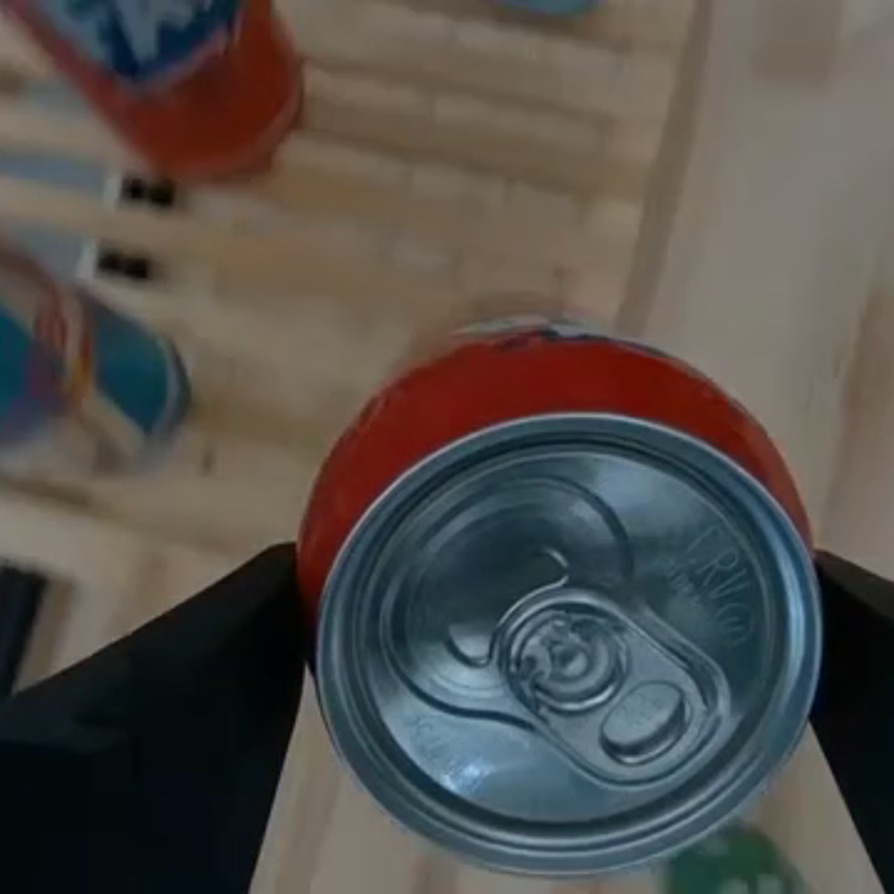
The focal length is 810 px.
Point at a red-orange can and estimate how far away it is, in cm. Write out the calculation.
Position in the image: (557, 569)
Endpoints: (317, 638), (807, 554)
Span in the image = sqrt((807 - 317)**2 + (638 - 554)**2) = 497 px
True span ~ 5.3 cm
Distance = focal length * true span / span in the image = 810 * 5.3 / 497 = 8.6 cm
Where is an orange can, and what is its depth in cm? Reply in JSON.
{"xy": [182, 65], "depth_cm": 20.7}
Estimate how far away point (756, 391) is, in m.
0.422
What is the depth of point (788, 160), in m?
0.437
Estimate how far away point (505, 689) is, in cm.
8.8
